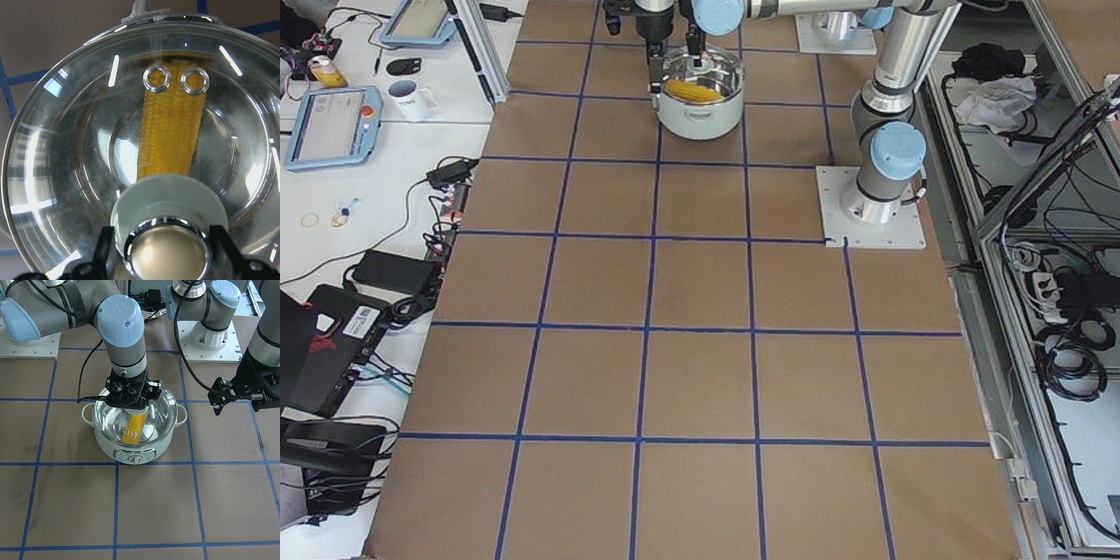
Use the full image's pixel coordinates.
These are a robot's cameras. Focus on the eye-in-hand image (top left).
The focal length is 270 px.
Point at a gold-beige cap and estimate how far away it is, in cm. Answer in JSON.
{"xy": [170, 253], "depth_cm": 12.8}
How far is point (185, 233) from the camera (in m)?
0.128
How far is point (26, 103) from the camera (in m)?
0.183
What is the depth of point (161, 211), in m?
0.137
